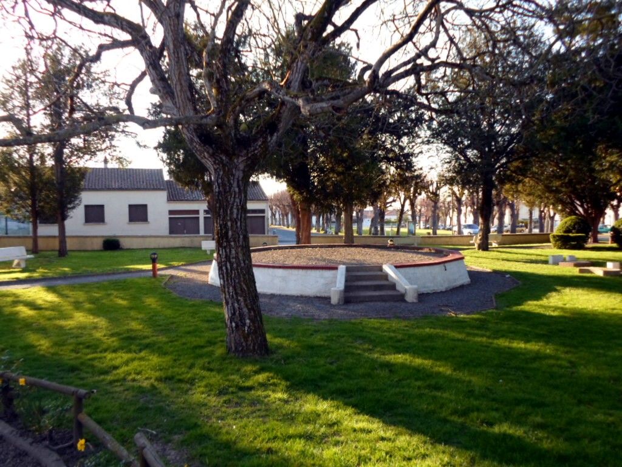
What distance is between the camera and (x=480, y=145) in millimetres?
12383

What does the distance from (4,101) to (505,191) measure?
29336 mm

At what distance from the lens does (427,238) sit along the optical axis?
3219 cm

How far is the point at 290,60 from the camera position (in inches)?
241

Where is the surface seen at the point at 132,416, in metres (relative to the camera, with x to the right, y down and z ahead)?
(-1.60, 1.63, 4.18)

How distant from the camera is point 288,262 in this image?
1238 cm

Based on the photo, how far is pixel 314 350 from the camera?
604 cm

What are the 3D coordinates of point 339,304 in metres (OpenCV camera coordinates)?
(0.55, 1.40, 9.19)

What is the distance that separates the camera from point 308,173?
19.7 m

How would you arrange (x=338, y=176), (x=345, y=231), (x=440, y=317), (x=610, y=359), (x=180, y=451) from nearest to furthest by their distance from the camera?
(x=180, y=451) → (x=610, y=359) → (x=440, y=317) → (x=338, y=176) → (x=345, y=231)

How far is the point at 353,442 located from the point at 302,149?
46.3 ft

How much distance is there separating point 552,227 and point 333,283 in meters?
51.4

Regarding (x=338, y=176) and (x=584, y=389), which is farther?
(x=338, y=176)

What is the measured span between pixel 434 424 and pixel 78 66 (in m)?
6.39

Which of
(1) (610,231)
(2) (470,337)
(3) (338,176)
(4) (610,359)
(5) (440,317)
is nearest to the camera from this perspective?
(4) (610,359)

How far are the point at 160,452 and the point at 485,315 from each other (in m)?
6.35

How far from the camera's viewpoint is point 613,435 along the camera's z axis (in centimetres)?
371

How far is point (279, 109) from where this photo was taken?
5590 mm

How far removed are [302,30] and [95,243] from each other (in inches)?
1052

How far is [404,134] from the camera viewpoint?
1527 cm

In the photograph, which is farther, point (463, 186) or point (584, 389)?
point (463, 186)

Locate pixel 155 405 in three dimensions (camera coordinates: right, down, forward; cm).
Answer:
(-146, 161, 441)

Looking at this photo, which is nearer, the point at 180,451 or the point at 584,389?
the point at 180,451
